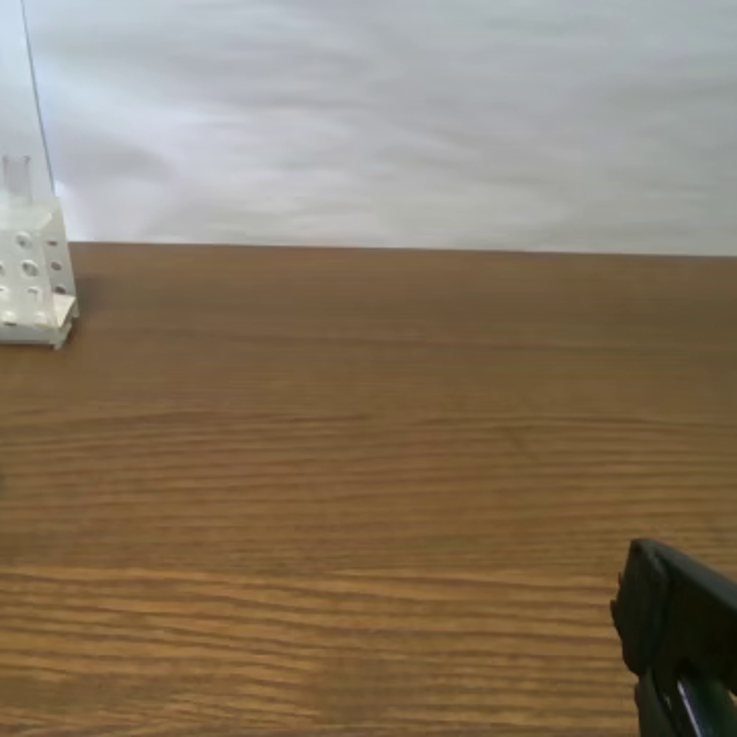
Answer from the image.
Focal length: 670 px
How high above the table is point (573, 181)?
Its height is 0.068m.
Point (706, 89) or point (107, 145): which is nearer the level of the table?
Point (107, 145) is lower.
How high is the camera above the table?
The camera is at 0.249m.
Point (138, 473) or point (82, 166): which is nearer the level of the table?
Point (138, 473) is lower.
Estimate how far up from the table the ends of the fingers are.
I'd estimate 0.170m.
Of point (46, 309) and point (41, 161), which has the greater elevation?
Point (41, 161) is higher.
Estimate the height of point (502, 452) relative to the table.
It's 0.000m up.
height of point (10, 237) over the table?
It's 0.081m up.
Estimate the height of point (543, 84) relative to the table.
Its height is 0.147m.
